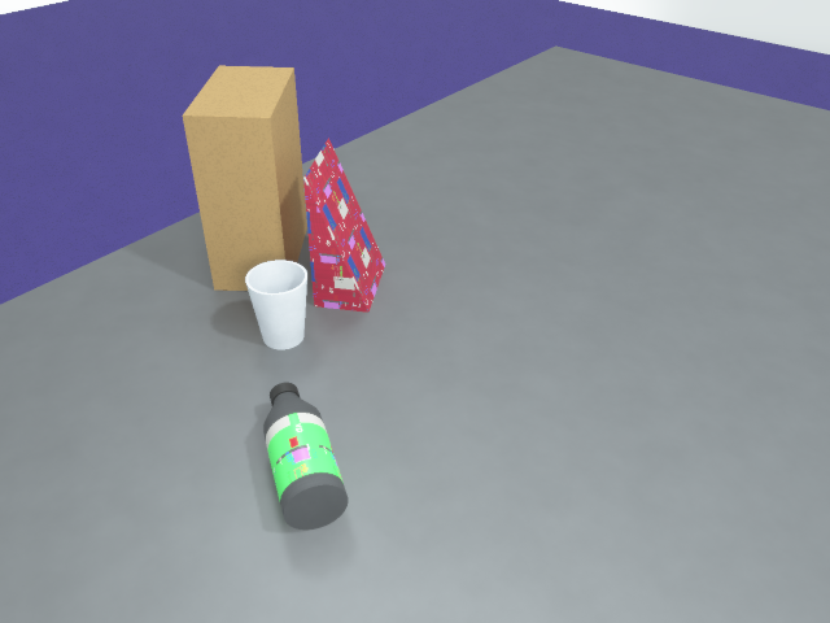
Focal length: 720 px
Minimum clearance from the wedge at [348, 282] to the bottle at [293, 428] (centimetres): 18
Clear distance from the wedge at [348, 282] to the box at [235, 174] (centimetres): 4
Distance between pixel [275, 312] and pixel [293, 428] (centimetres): 18
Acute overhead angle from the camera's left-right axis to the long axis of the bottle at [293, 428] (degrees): 71
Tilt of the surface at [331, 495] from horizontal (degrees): 90
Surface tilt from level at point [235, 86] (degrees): 0
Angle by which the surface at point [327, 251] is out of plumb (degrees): 0
